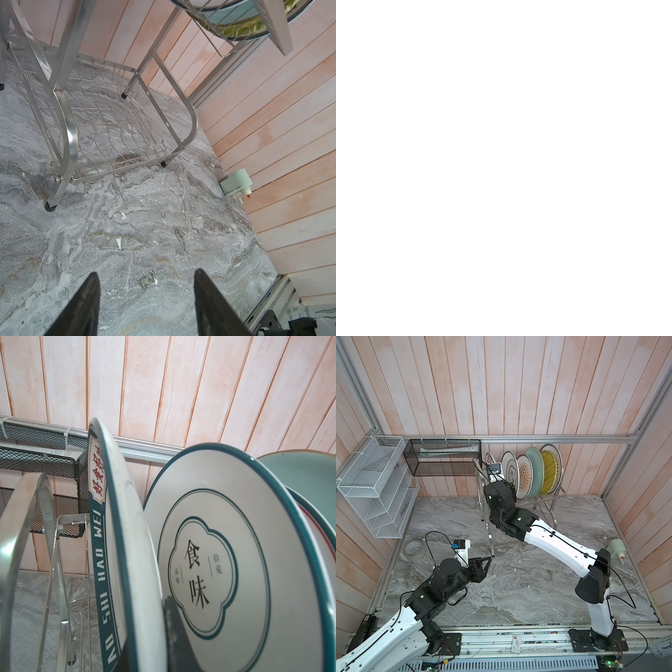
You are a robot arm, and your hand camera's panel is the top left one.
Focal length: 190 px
the dish rack located at (70, 129) axial distance ahead of gripper - 138 millimetres.
the dish rack located at (70, 129) lateral displacement from the jaws - 79 millimetres to the left.
Up/down to aim the jaws at the dish rack located at (70, 129) (camera frame) - Up.
